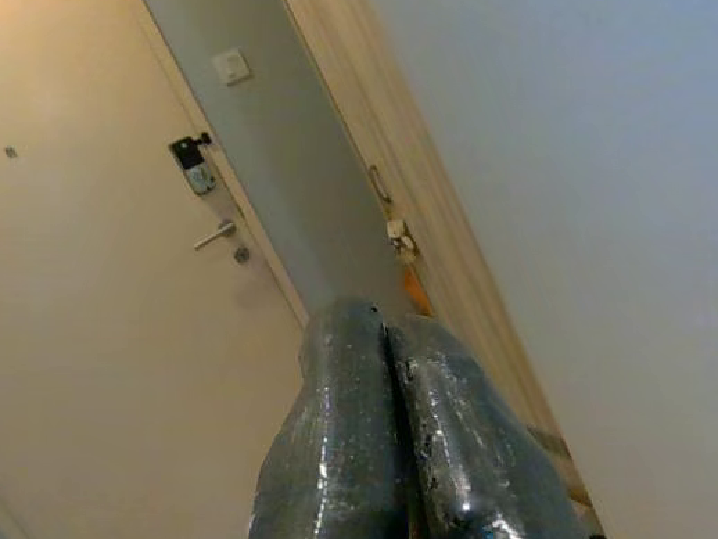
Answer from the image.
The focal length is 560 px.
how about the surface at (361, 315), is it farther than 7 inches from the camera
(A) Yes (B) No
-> B
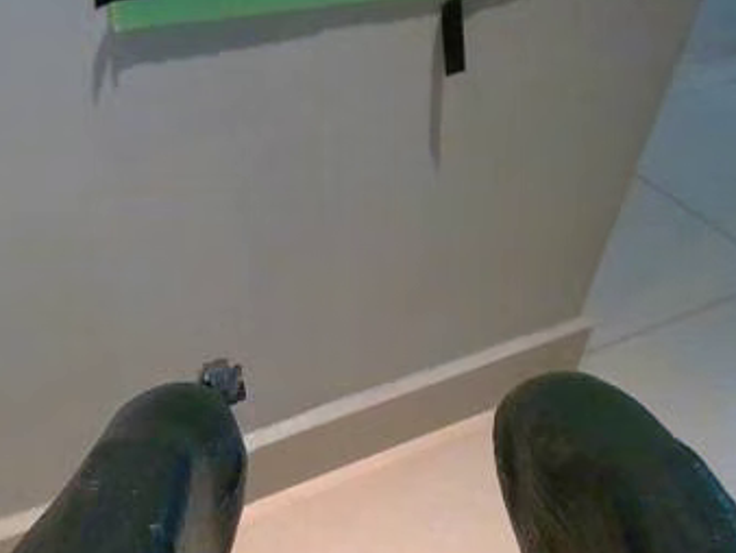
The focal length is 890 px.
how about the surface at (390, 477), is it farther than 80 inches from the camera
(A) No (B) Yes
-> A
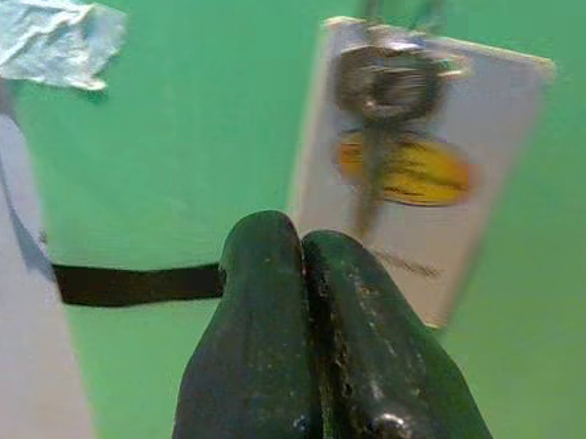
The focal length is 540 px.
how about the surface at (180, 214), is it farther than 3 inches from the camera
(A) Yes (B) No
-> A
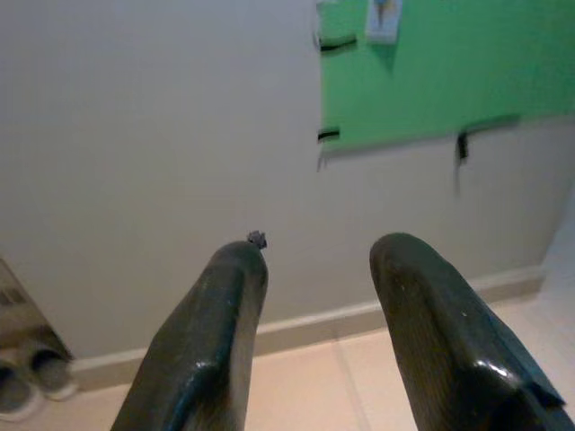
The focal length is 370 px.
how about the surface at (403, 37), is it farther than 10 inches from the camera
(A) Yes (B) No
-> A
